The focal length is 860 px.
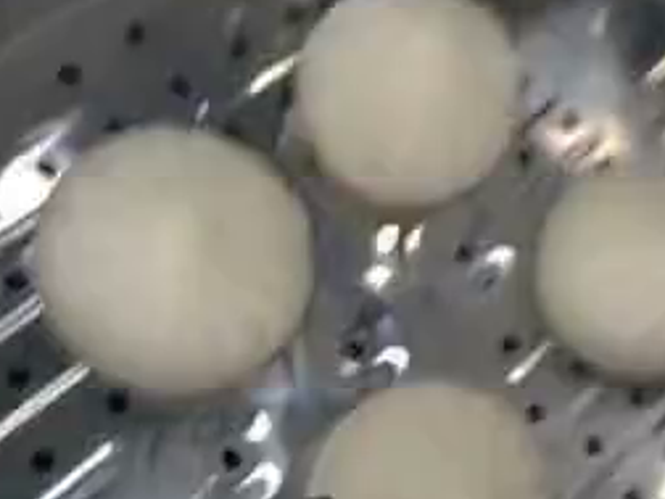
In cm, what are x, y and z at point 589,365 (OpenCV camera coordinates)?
(8.7, 3.9, 28.1)

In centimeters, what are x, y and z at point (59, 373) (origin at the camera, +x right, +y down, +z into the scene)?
(-7.5, 3.6, 26.2)

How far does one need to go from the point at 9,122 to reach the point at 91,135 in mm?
23

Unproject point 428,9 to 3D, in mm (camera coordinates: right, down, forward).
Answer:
(30, -73, 266)

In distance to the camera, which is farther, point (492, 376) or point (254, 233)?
point (492, 376)

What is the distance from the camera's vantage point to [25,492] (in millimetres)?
250

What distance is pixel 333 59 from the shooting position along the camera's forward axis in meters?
0.265

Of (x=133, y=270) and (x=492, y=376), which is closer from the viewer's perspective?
(x=133, y=270)

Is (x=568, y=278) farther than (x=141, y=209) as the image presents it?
Yes

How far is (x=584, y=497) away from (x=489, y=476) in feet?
0.205

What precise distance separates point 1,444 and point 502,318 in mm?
152

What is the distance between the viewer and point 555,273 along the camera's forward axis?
0.275 metres

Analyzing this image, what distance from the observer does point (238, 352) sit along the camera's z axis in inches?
9.38

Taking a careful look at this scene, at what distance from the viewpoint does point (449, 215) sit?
0.293m

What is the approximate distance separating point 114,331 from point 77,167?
0.162ft

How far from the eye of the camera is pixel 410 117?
26.1 cm

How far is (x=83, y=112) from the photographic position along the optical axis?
0.950ft

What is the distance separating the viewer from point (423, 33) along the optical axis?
26.0cm

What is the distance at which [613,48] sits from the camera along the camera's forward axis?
28.8cm

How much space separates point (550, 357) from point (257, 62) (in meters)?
0.140

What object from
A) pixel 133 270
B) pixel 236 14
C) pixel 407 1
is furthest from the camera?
pixel 236 14

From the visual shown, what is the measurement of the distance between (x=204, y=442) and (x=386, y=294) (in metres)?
0.072

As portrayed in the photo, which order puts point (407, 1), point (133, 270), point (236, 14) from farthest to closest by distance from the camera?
point (236, 14)
point (407, 1)
point (133, 270)
